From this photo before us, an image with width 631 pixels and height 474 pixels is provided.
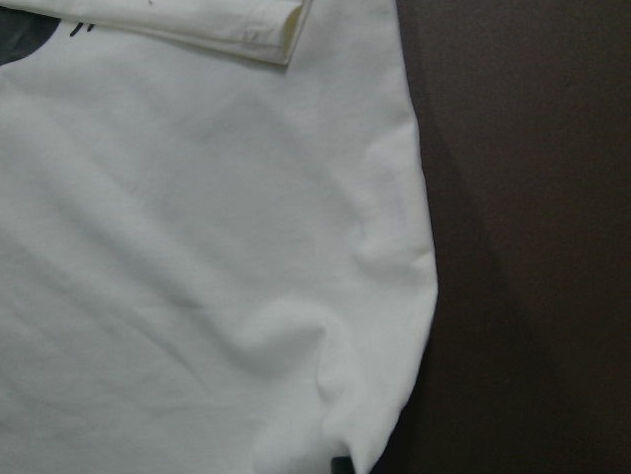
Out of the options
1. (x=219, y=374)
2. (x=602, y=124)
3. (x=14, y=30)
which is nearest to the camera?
(x=602, y=124)

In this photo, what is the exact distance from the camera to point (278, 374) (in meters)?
0.212

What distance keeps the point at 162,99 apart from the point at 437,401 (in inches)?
7.51

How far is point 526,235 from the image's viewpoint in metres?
0.194

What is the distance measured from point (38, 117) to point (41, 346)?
11.8cm

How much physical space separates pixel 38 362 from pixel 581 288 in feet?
0.853

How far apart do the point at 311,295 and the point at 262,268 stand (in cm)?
2.6

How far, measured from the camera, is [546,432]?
0.192 meters

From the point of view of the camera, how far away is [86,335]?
0.234m

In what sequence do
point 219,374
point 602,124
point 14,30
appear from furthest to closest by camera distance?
point 14,30 → point 219,374 → point 602,124

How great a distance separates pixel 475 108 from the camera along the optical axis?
0.652 feet

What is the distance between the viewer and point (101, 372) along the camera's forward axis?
9.16 inches

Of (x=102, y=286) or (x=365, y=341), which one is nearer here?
(x=365, y=341)

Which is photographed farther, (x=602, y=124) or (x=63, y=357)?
(x=63, y=357)

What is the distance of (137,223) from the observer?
0.229 m

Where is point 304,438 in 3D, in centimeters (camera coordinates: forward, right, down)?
(19.3, -0.4, 8.4)

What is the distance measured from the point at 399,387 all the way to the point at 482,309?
50 mm

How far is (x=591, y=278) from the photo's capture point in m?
0.189

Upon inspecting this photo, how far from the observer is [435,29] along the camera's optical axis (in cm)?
20.2

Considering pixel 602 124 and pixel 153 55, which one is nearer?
pixel 602 124

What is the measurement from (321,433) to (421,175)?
11.5cm

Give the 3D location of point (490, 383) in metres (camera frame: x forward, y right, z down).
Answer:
(0.197, 0.074, 0.062)

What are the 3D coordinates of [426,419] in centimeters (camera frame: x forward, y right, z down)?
(20.2, 4.8, 8.0)
